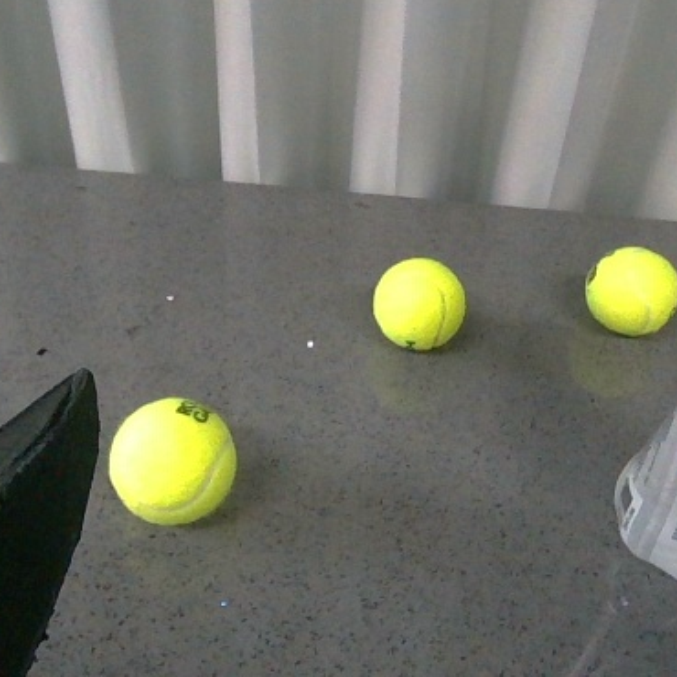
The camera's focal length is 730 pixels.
The width of the tennis ball @ (171, 458) is 64 mm.
The tennis ball @ (171, 458) appears at a camera distance of 369 mm.
